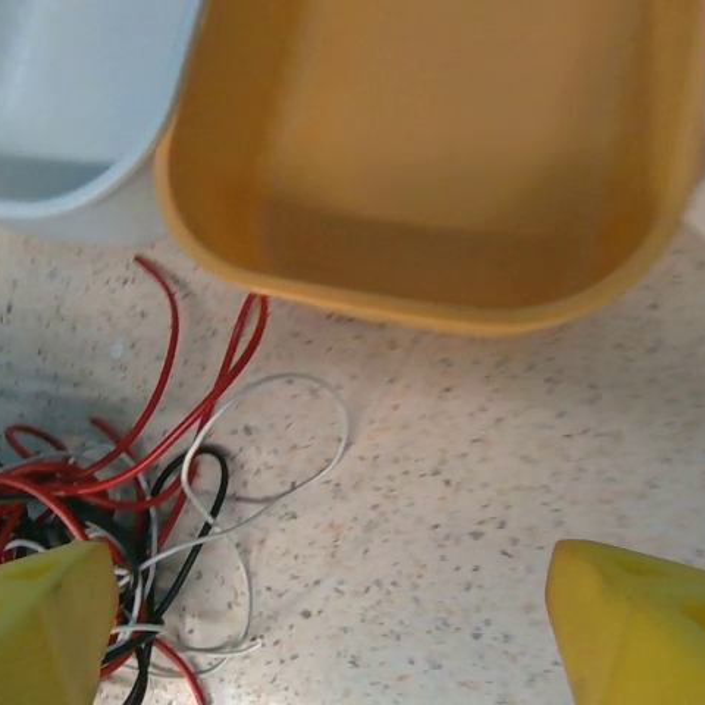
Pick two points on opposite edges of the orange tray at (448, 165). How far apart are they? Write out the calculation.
Real span ≈ 16.0 cm
Edges: (156, 167), (695, 167)
Span in pixels = 695 − 156 = 539 px
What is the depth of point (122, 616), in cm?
21.4
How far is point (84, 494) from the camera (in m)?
0.21
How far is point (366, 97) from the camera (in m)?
0.25
